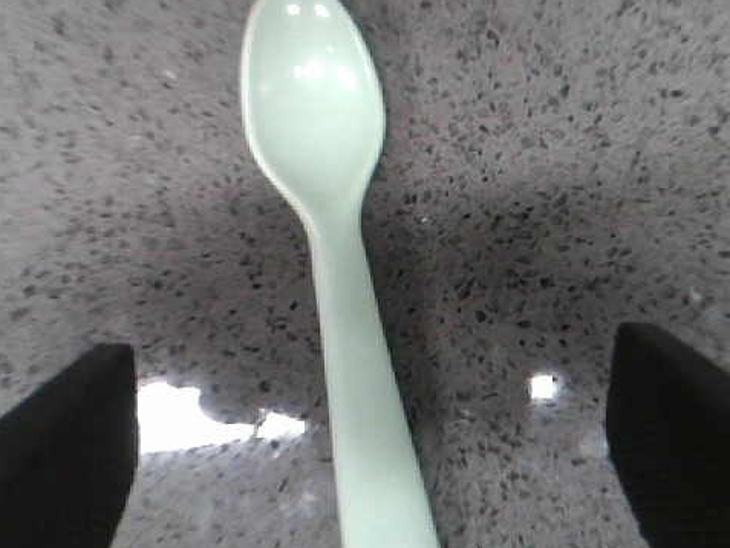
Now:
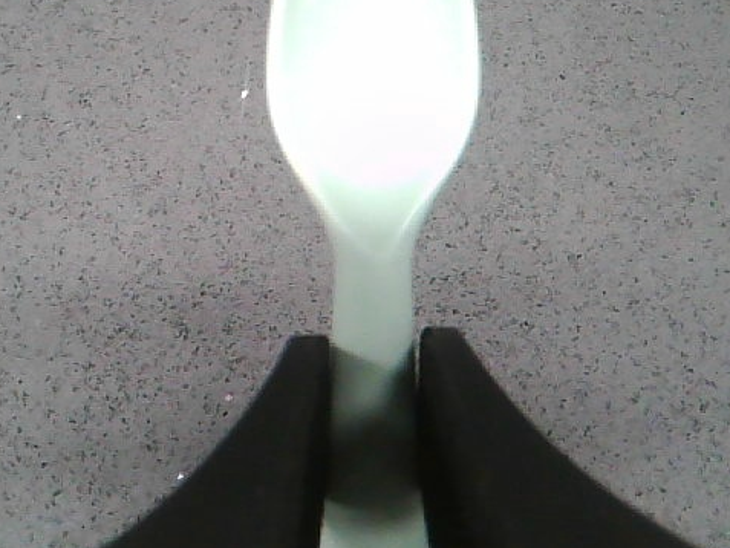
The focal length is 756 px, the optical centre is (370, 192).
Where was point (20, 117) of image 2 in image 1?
out of view
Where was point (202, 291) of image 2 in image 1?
[31, 286]
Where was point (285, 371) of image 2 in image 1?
on the gripper
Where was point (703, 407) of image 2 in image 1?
out of view
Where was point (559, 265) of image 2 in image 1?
out of view
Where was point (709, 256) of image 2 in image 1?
out of view
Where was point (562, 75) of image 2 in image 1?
out of view
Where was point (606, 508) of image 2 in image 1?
on the gripper
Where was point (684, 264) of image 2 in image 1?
out of view
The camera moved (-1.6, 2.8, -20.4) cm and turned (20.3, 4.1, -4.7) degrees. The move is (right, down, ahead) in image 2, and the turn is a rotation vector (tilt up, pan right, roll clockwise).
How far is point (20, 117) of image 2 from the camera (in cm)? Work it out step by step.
Same point in image 1: out of view, so can't triangulate
Estimated depth ≈ 38.7 cm
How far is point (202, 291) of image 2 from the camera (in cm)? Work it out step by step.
Same point in image 1: (31, 286)
Lens distortion: small
Corrected for the turn = (31, 286) rotated by (-20.3, -4.1, 4.7) degrees = (-100, 556)
Disparity in x = -100 - 202 = -302 px
Pixels from centre = -100 - 370 = -470 px
Depth = (focal length * move right - pixels from centre * move ahead) / disparity = (756 * (-1.6) - (-470) * (-20.4)) / (-302) = (-1209.6 - 9588) / (-302) = -10797.6 / (-302) = 35.8 cm
